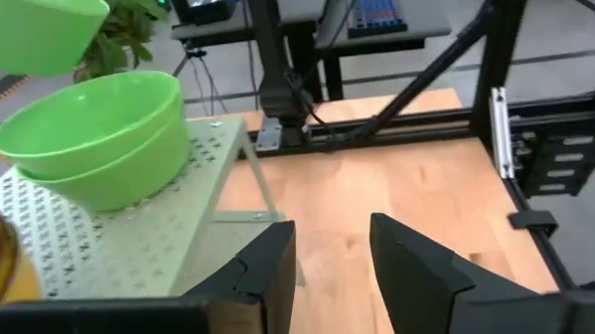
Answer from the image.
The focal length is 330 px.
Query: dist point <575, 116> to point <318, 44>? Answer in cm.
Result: Estimated: 58.3 centimetres.
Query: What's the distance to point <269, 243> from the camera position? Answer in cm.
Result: Its depth is about 8.2 centimetres.
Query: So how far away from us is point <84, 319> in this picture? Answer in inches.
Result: Point <84, 319> sits about 1.4 inches away.
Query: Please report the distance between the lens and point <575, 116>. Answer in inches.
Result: Roughly 22.9 inches from the viewpoint.
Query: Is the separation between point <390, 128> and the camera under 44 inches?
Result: Yes
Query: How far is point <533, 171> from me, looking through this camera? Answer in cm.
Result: Approximately 64.9 centimetres.
